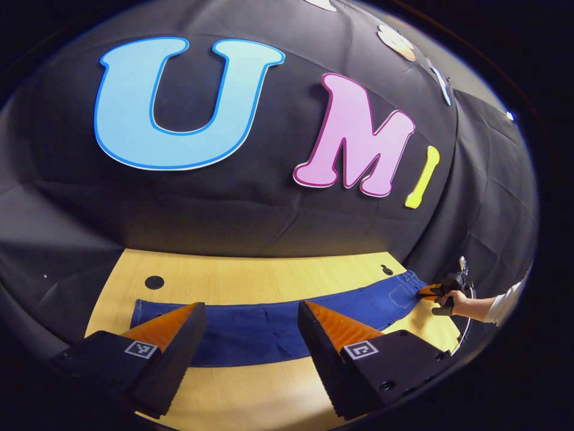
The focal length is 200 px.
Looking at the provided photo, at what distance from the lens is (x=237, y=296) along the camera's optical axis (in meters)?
0.422

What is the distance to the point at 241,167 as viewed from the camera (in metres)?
0.322

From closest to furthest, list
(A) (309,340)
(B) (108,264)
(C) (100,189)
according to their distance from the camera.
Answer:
(A) (309,340), (C) (100,189), (B) (108,264)

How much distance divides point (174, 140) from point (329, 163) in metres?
0.299

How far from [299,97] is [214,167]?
0.676ft

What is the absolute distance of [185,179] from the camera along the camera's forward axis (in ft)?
0.981

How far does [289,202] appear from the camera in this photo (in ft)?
1.367

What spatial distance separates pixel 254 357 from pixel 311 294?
0.865ft

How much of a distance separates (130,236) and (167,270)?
5.54 inches

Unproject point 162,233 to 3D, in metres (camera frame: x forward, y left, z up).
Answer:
(0.369, 0.284, -0.047)

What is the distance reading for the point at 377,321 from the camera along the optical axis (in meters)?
0.416

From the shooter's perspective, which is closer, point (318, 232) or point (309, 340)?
point (309, 340)

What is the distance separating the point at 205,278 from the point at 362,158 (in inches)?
19.95

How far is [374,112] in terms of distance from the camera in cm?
34.0

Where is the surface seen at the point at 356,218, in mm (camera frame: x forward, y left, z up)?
(542, -206, -8)

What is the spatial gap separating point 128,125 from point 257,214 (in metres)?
0.328

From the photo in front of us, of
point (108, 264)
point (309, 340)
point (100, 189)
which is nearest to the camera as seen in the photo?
point (309, 340)

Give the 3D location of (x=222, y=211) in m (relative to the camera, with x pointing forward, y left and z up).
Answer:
(0.379, 0.134, 0.010)

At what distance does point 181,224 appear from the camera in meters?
0.368

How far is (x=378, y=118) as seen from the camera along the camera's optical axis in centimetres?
35.3

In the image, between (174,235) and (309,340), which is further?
(174,235)

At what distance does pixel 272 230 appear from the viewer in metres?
0.463

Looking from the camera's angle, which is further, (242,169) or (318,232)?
(318,232)
